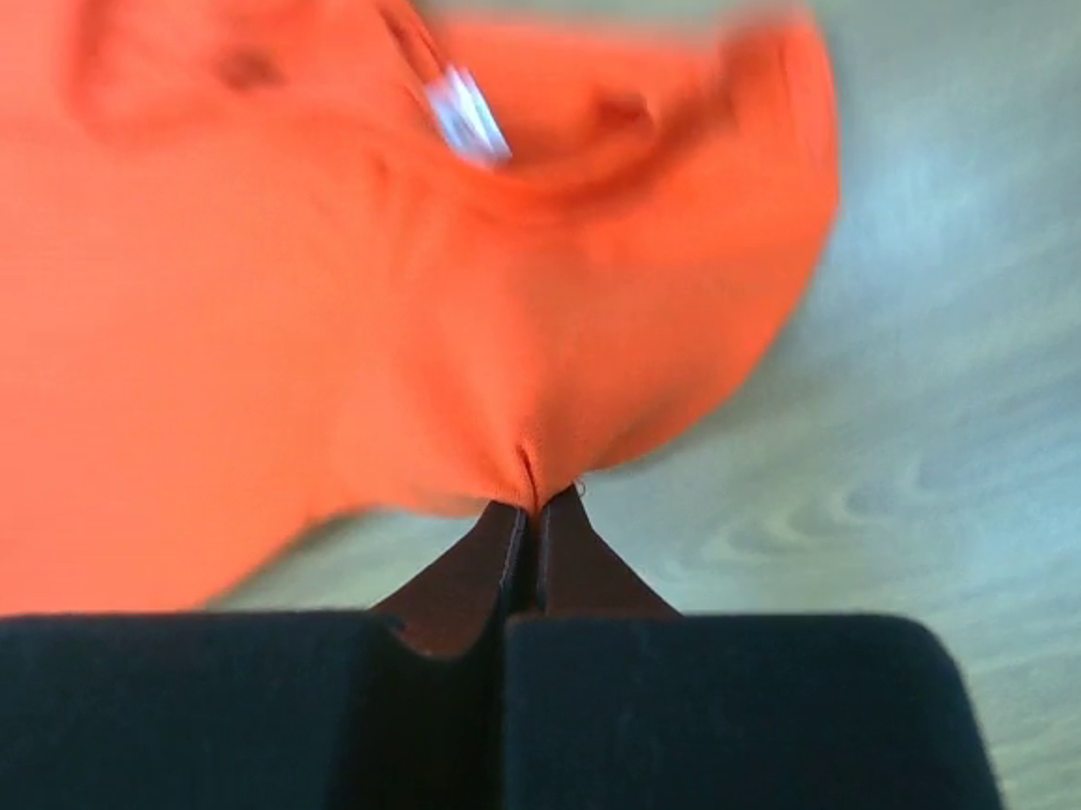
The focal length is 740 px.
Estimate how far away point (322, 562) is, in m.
0.31
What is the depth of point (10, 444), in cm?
35.2
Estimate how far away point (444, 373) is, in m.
0.26
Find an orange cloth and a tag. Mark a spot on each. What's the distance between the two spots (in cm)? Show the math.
Orange cloth: at (259, 315), depth ≈ 30.5 cm
Tag: at (472, 131), depth ≈ 26.4 cm
Difference in the image plane ≈ 11.3 cm
Depth difference = 30.5 - 26.4 = 4.1 cm
Straight-line distance = √(difference in the image plane² + depth difference²) = √(11.3² + 4.1²) = 12.0 cm
